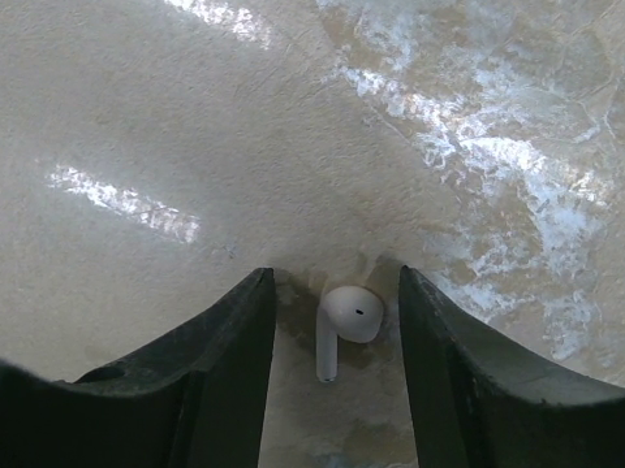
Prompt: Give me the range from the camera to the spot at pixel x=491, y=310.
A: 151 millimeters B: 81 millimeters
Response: A

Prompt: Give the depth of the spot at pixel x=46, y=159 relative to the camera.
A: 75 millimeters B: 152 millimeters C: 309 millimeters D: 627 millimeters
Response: B

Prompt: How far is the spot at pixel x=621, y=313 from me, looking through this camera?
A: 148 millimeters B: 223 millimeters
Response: A

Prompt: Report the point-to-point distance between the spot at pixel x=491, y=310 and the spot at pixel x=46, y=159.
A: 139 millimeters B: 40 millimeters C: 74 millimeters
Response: A

